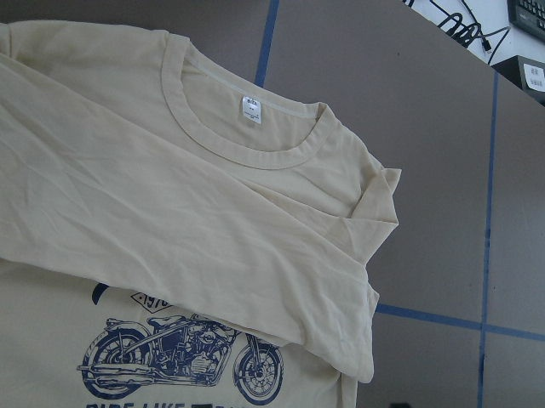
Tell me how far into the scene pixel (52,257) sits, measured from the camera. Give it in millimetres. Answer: 268 millimetres
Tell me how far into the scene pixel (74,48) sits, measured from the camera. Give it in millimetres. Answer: 304 millimetres
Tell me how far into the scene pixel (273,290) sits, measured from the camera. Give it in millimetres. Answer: 360 millimetres
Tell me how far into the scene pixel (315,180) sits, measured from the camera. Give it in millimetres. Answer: 415 millimetres
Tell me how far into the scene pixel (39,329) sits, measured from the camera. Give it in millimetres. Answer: 274 millimetres
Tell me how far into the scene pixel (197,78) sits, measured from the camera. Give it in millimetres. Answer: 359 millimetres
